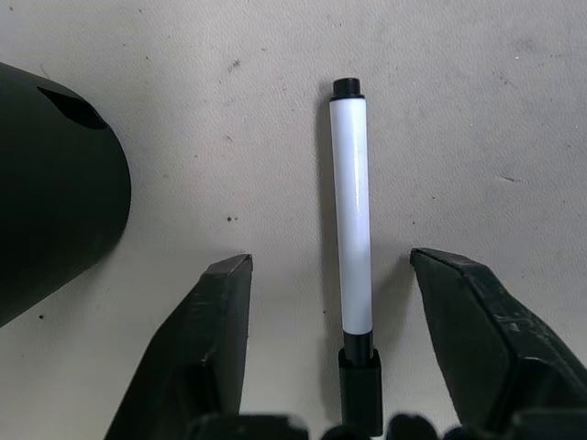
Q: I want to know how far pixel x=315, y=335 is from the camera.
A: 11.5 centimeters
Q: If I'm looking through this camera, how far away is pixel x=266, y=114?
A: 10.0 centimeters
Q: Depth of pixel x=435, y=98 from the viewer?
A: 9.6 centimeters
